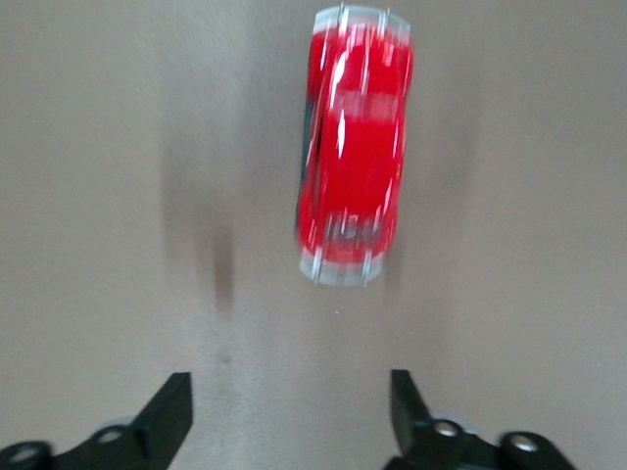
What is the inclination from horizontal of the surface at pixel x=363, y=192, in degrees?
6
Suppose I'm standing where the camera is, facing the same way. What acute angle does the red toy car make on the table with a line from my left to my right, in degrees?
83
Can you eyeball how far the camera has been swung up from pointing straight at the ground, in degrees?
10
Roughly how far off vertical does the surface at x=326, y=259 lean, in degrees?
60
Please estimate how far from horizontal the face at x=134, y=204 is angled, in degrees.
0
